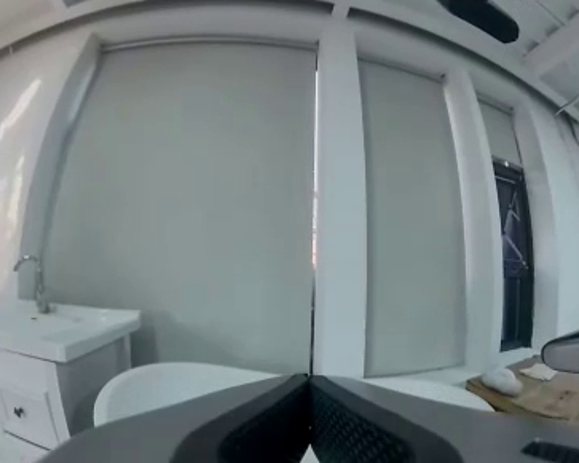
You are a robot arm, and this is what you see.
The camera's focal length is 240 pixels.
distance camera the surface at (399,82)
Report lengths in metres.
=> Roughly 1.57m
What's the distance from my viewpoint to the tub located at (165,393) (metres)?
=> Roughly 0.68m
